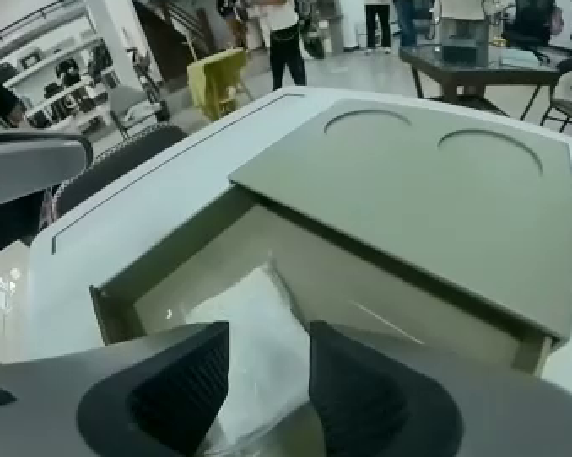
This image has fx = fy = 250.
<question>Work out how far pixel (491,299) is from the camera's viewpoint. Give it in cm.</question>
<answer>9.9 cm</answer>
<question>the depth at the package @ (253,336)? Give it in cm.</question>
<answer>15.0 cm</answer>
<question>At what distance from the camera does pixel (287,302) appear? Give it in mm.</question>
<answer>164 mm</answer>
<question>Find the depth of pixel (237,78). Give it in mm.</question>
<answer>2353 mm</answer>
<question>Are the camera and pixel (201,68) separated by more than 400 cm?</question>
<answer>no</answer>
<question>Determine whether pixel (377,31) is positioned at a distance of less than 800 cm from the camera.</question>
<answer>yes</answer>
